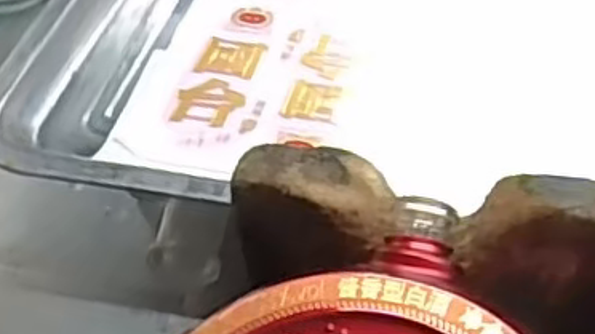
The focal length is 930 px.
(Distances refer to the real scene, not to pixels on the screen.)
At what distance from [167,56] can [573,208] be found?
256mm

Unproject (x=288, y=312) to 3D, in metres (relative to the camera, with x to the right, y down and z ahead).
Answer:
(-0.002, 0.039, 0.252)

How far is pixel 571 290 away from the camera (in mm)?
268

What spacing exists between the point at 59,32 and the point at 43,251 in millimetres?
105

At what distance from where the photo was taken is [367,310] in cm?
24.8

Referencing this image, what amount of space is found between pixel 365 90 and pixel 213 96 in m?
0.07

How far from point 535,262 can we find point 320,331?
6.9cm

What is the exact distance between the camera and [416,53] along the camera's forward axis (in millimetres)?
436

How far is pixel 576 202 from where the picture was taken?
0.847 feet

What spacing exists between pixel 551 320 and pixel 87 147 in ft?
0.77

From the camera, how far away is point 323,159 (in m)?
0.29

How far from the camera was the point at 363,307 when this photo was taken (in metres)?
0.25

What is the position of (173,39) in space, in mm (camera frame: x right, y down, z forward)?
(-61, -64, 468)

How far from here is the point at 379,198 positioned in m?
0.29

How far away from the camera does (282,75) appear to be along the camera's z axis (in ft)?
1.44

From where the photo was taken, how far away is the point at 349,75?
1.415 ft

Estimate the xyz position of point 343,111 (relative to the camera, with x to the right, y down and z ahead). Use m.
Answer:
(0.021, -0.025, 0.418)

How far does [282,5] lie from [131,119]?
9.8 cm
